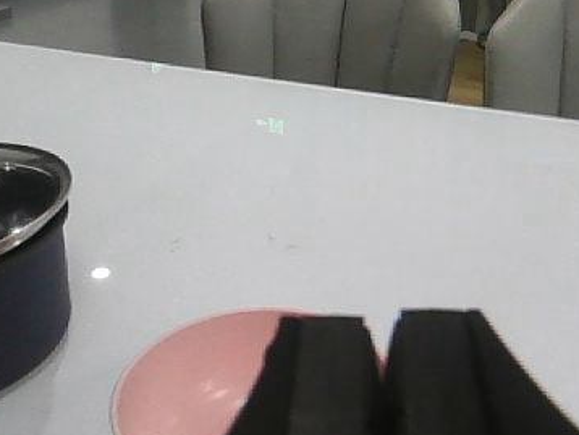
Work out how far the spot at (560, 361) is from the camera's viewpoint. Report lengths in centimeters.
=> Roughly 50.6 centimeters.
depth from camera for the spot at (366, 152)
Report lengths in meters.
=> Depth: 0.806 meters.
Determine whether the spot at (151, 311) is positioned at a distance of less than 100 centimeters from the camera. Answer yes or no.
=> yes
